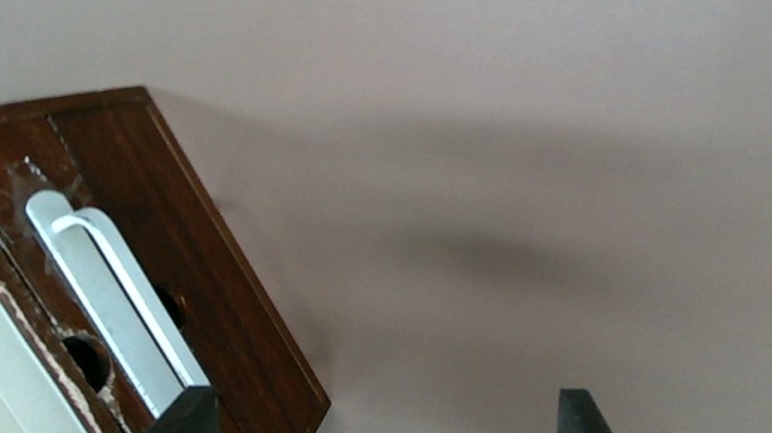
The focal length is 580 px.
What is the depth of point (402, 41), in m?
0.461
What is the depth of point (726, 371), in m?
0.488
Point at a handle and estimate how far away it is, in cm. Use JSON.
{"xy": [117, 300], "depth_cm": 39.7}
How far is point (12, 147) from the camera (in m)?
0.382
